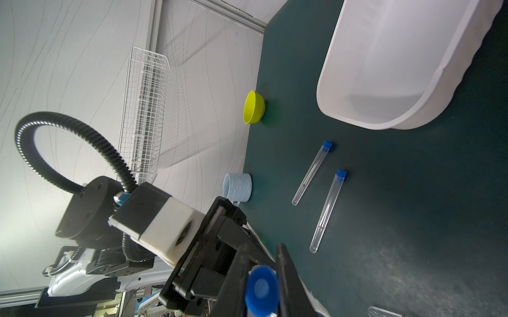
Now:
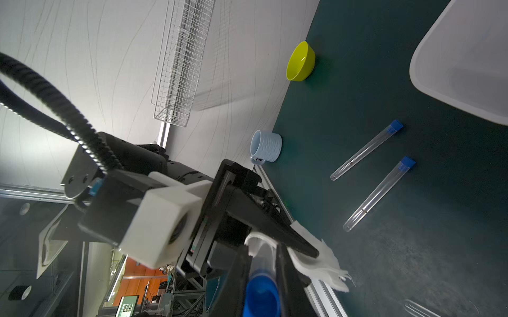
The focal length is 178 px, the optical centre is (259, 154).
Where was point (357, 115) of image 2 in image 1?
[301, 142]
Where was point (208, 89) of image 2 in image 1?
[173, 145]
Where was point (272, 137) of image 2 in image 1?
[241, 178]
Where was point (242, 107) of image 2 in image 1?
[210, 155]
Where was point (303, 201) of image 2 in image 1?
[277, 233]
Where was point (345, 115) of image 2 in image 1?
[293, 145]
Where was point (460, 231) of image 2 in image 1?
[389, 224]
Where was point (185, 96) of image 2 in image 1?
[151, 157]
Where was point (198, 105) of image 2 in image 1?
[166, 162]
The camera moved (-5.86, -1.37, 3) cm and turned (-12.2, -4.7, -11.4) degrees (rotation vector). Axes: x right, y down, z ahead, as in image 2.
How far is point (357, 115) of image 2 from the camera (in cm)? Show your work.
In image 1: (301, 142)
Lens distortion: small
Corrected for the turn = (301, 142) rotated by (12.2, 4.7, 11.4) degrees = (324, 113)
Parallax in x = 324 - 357 = -33 px
Pixels from centre = 324 - 259 = 65 px
Depth = (focal length · move right - pixels from centre · move ahead) / parallax = (178 · (-5.86) - 65 · 3) / (-33) = (-1043.08 - 195) / (-33) = -1238.08 / (-33) = 37.5 cm
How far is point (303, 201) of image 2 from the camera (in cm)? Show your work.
In image 1: (277, 233)
Lens distortion: small, but non-square pixels can throw off triangulation
Estimated depth ≈ 46.2 cm
